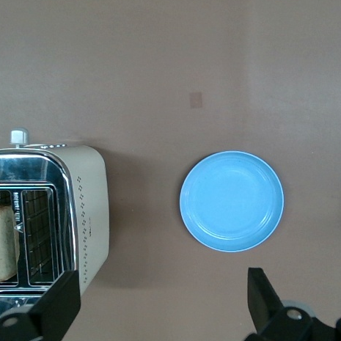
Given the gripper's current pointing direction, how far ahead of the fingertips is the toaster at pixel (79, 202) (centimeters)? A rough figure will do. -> 25
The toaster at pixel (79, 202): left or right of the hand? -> left
